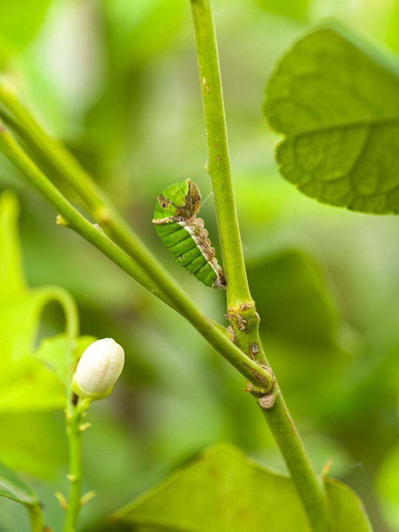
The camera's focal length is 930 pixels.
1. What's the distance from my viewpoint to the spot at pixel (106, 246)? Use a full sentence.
In camera coordinates, the spot at pixel (106, 246) has a depth of 19.3 centimetres.
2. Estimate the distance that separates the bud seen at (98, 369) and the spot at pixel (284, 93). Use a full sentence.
The spot at pixel (284, 93) lies at a distance from the bud seen at (98, 369) of about 7.6 centimetres.
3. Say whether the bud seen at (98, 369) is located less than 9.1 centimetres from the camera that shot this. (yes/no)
No
